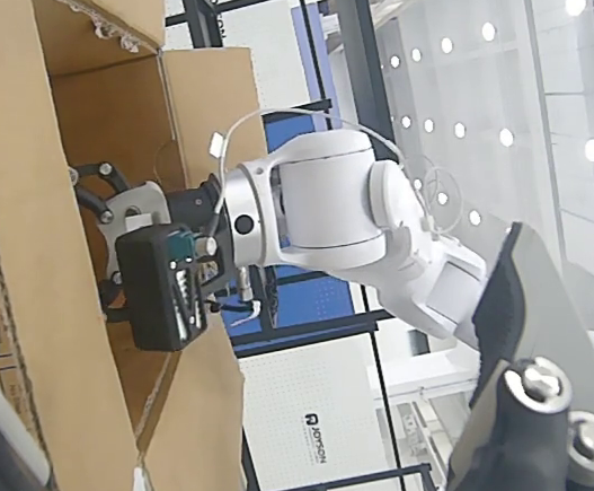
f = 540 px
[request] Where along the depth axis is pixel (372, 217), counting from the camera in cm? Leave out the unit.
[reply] 41
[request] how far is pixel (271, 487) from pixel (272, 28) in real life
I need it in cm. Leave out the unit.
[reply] 301
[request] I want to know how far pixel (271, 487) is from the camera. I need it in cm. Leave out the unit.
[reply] 381
